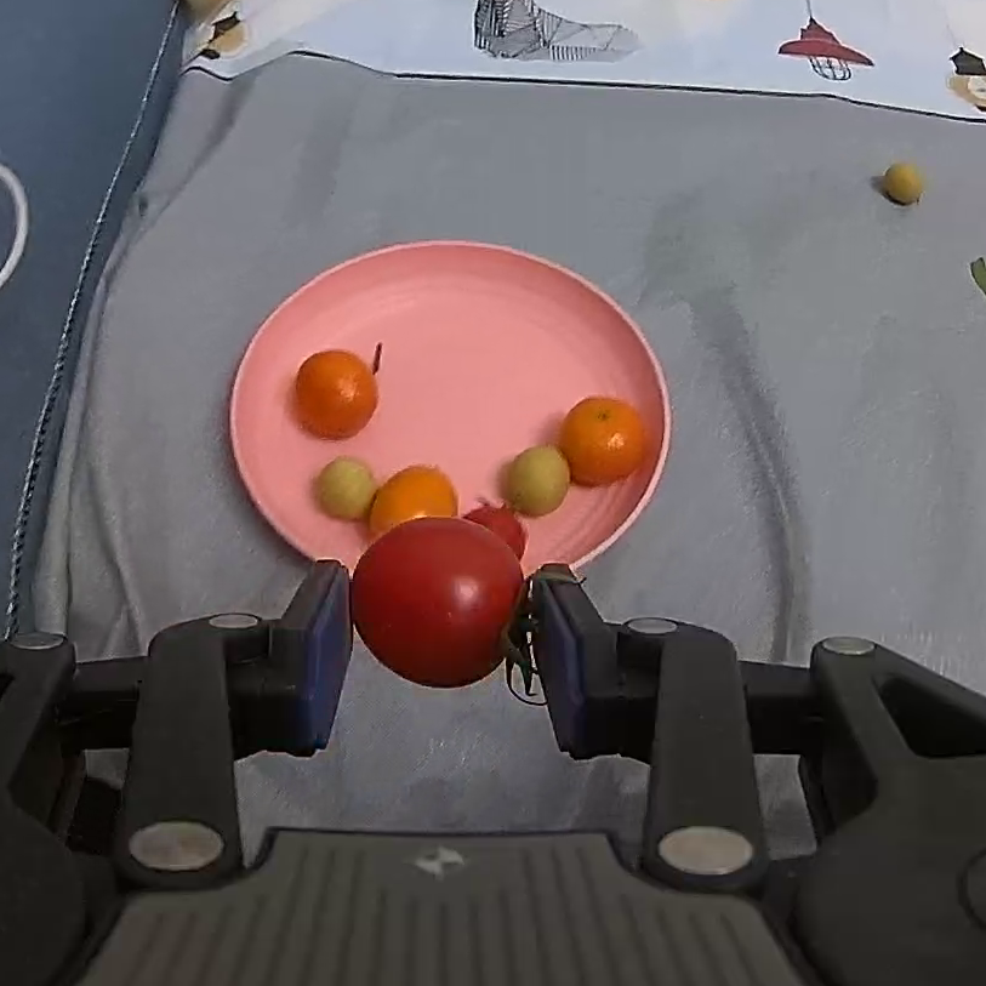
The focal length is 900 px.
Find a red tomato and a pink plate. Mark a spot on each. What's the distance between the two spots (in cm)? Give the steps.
Red tomato: at (437, 600), depth ≈ 13.6 cm
Pink plate: at (471, 331), depth ≈ 45.9 cm
Difference in the image plane ≈ 5.6 cm
Depth difference = 45.9 − 13.6 = 32.3 cm
Straight-line distance = √(difference in the image plane² + depth difference²) = √(5.6² + 32.3²) = 32.8 cm
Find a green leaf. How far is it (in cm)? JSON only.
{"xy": [982, 279], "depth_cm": 49.2}
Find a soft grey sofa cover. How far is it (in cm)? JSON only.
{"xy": [835, 404], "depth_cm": 43.4}
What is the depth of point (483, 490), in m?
0.402
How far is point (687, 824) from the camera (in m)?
0.063
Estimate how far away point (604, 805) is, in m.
0.318
